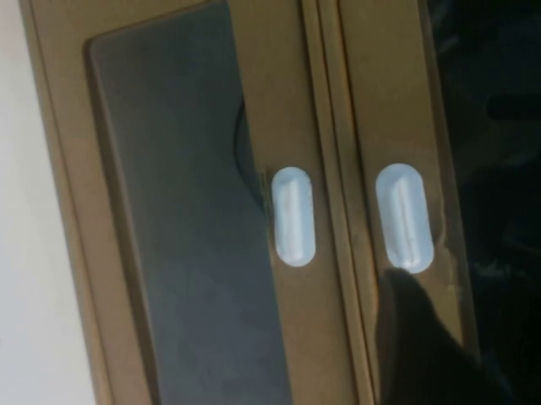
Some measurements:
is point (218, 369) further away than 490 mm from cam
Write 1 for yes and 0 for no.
0
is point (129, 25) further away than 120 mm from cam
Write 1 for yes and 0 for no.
1
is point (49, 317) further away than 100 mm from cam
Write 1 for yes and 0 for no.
1
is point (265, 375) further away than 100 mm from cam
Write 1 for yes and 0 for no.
1
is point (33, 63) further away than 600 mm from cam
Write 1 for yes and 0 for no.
0
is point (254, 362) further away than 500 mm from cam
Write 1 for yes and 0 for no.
0
